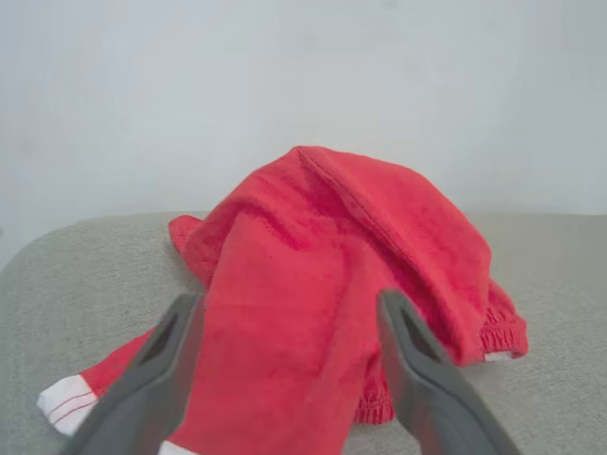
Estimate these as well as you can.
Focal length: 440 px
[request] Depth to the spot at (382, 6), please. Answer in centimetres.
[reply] 46.0
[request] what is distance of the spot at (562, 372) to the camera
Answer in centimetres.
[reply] 24.7
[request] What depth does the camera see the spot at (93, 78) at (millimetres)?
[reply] 392
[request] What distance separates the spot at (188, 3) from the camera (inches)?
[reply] 15.6
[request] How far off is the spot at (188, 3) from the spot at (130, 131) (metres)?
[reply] 0.122
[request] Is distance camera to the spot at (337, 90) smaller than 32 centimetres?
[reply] No
